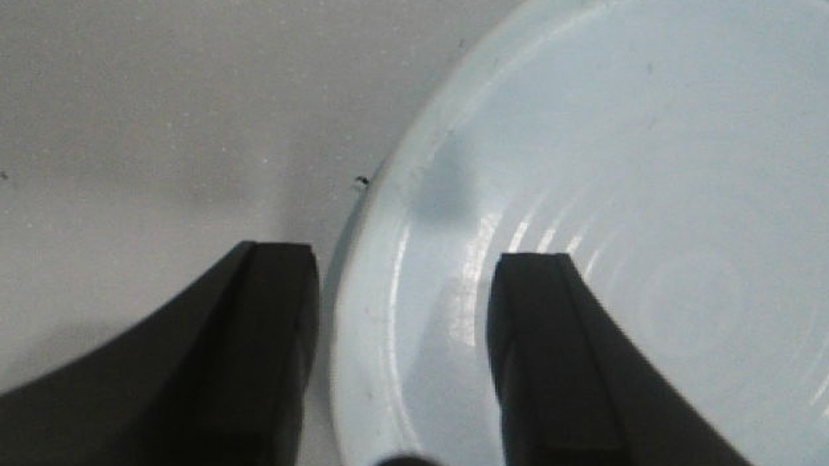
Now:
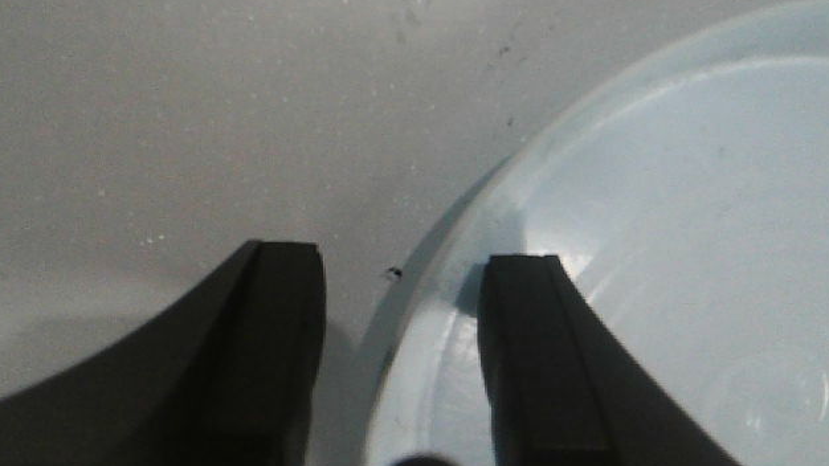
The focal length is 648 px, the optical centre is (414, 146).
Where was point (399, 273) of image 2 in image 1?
[366, 181]
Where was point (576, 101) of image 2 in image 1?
[521, 23]
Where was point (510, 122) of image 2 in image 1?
[462, 42]
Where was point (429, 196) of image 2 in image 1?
[391, 110]
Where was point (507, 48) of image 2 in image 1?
out of view
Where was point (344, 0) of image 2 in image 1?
out of view
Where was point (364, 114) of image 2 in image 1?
[330, 35]
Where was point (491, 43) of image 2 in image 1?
out of view
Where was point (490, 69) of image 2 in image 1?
out of view
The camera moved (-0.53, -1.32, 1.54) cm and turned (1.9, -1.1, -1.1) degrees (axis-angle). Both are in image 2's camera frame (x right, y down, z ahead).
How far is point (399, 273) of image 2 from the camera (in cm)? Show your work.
Same point in image 1: (366, 181)
Lens distortion: small
With the camera's turn undone = (366, 181) rotated by (-1.9, 1.1, 1.1) degrees = (378, 202)
Disparity in y = 202 - 273 = -71 px
Pixels from centre = 202 - 146 = 56 px
Depth = (focal length · move down - pixels from centre · move ahead) / disparity = (648 · (-1.32) - 56 · 1.54) / (-71) = (-855.36 - 86.24) / (-71) = -941.6 / (-71) = 13.3 cm
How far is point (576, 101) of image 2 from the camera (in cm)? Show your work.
Same point in image 1: (521, 23)
Lens distortion: small
With the camera's turn undone = (521, 23) rotated by (-1.9, 1.1, 1.1) degrees = (535, 47)
Disparity in y = 47 - 101 = -54 px
Pixels from centre = 47 - 146 = -99 px
Depth = (focal length · move down - pixels from centre · move ahead) / disparity = (648 · (-1.32) - (-99) · 1.54) / (-54) = (-855.36 - (-152.46)) / (-54) = -702.9 / (-54) = 13.0 cm
